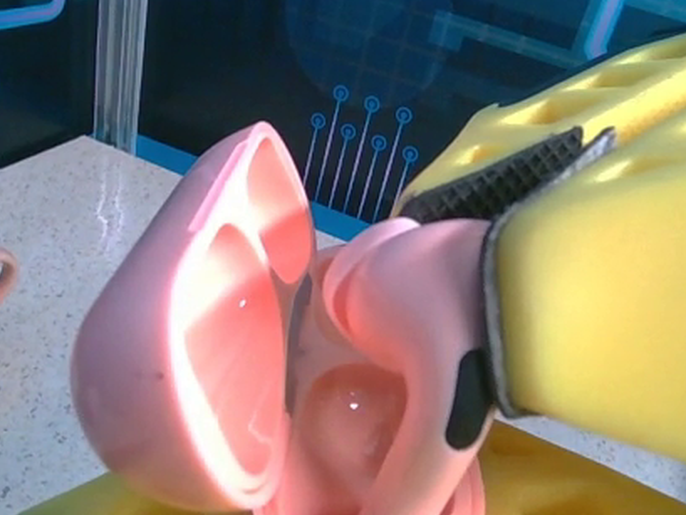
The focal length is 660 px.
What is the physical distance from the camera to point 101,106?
2.533 ft

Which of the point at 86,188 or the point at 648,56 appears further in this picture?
the point at 86,188

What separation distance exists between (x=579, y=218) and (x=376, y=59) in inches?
25.54

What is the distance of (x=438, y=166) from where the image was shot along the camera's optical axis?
7.4cm

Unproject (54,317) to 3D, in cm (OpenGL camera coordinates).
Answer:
(-22.1, -4.6, -50.5)

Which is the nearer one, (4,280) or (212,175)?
(212,175)

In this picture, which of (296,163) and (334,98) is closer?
(334,98)

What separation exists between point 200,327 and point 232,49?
70.7 cm

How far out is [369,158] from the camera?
71.5 cm

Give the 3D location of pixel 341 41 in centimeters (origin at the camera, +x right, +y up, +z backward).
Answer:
(-0.2, 22.6, -66.9)

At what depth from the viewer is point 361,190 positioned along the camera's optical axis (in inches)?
29.00

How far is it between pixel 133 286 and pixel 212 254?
12mm

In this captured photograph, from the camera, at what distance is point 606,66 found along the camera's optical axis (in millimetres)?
94

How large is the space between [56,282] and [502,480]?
20.93 inches

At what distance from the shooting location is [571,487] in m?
0.071

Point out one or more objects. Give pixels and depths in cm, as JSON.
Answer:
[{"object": "pink earbud", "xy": [403, 319], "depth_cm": 5.4}, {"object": "charging case", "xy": [220, 351], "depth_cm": 6.3}]

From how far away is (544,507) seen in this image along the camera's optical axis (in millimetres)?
71

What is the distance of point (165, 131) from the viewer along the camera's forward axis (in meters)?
0.800
